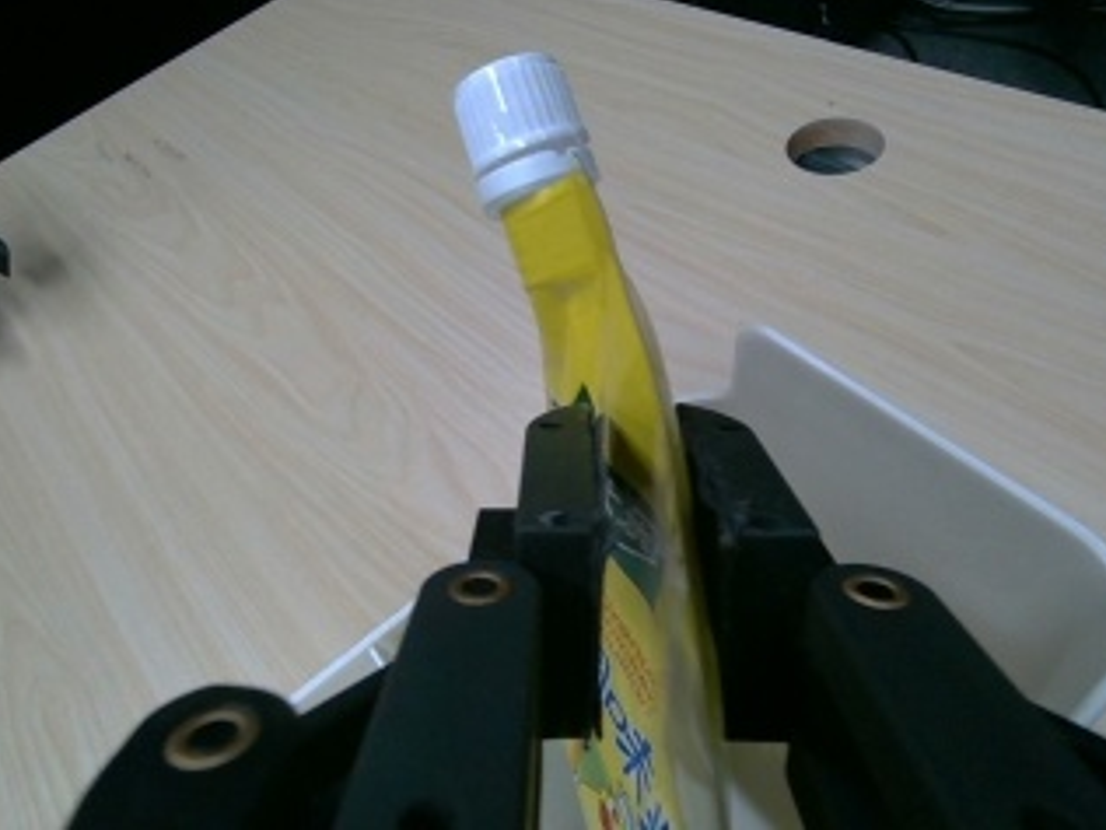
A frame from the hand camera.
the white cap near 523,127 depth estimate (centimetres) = 10
